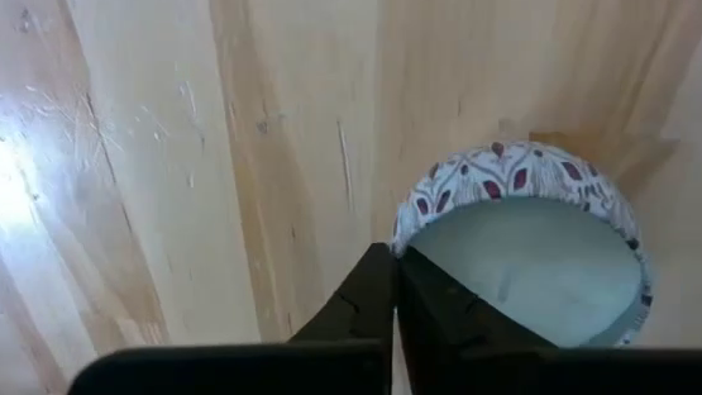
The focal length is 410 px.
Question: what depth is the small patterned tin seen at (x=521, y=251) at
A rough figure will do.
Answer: 12 cm.

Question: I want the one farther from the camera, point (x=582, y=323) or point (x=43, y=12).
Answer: Point (x=43, y=12).

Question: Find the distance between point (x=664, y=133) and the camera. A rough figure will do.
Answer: 15 cm.

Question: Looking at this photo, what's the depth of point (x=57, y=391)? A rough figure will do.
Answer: 25 cm.

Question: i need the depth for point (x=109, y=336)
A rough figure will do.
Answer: 23 cm.

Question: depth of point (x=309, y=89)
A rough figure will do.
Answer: 16 cm.

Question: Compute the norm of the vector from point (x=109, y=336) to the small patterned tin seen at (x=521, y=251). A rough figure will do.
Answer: 22 cm.

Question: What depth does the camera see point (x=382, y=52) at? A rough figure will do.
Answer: 15 cm.

